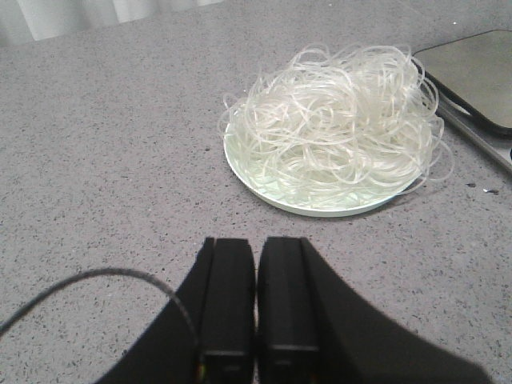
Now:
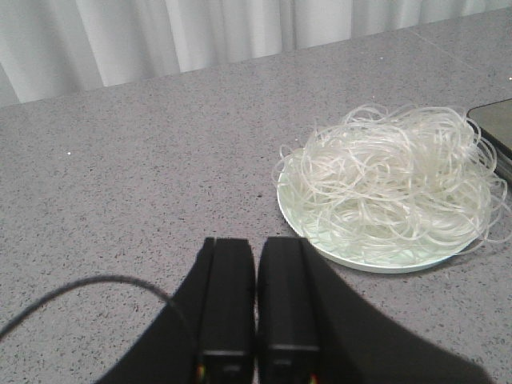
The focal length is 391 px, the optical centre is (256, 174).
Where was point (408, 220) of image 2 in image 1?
[351, 163]
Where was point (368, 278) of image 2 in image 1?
[315, 222]
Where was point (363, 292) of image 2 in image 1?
[310, 236]
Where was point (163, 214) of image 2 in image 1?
[105, 173]
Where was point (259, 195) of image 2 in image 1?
[207, 149]
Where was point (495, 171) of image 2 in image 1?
[436, 113]
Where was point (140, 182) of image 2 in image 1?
[78, 140]
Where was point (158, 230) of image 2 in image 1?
[100, 189]
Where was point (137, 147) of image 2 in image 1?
[73, 104]
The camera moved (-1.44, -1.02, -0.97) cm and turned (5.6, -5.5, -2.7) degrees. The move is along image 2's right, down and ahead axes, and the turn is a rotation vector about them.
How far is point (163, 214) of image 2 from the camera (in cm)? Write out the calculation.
Match in image 1: (105, 173)
Lens distortion: small
Corrected for the turn = (105, 173) rotated by (-5.6, 5.5, 2.7) degrees = (146, 205)
Shift in x = 146 - 163 = -17 px
Pixels from centre = 146 - 256 = -110 px
Depth = (focal length * move right - pixels from centre * move ahead) / shift = (391 * (-1.44) - (-110) * (-0.97)) / (-17) = (-563.04 - 106.7) / (-17) = -669.74 / (-17) = 39.4 cm
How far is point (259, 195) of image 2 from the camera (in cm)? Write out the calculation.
Match in image 1: (207, 149)
Lens distortion: small
Corrected for the turn = (207, 149) rotated by (-5.6, 5.5, 2.7) degrees = (245, 186)
Shift in x = 245 - 259 = -14 px
Pixels from centre = 245 - 256 = -11 px
Depth = (focal length * move right - pixels from centre * move ahead) / shift = (391 * (-1.44) - (-11) * (-0.97)) / (-14) = (-563.04 - 10.67) / (-14) = -573.71 / (-14) = 41.0 cm
